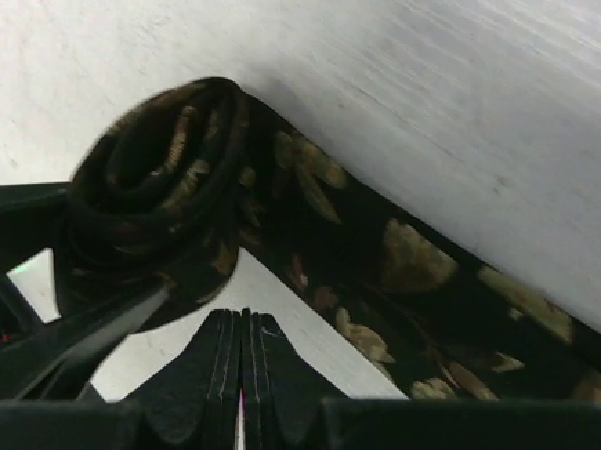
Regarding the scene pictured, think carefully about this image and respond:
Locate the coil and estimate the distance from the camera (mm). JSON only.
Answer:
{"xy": [158, 193], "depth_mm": 146}

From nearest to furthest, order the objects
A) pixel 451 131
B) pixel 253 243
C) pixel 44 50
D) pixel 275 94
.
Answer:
pixel 451 131 → pixel 275 94 → pixel 253 243 → pixel 44 50

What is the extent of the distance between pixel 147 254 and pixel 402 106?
3.11 inches

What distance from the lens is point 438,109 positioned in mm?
143

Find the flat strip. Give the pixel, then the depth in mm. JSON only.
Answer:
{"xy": [427, 297], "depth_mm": 153}

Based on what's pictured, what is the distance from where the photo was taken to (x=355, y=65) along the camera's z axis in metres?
0.153

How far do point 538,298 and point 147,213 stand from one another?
0.102m

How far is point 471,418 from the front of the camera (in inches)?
1.26

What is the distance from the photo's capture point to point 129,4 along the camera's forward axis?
0.671 feet

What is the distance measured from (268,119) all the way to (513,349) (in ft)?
0.322

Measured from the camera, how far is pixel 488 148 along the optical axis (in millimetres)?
139

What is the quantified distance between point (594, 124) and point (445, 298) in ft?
0.181

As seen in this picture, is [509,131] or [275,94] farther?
[275,94]

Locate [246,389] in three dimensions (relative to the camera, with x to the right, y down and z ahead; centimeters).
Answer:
(-0.8, 2.5, 8.3)

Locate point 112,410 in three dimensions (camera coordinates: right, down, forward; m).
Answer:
(-0.011, 0.011, 0.030)

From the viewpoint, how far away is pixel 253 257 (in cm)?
21.4

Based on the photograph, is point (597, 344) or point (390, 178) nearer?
point (597, 344)

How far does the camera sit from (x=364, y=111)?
157mm

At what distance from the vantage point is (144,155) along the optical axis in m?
0.151
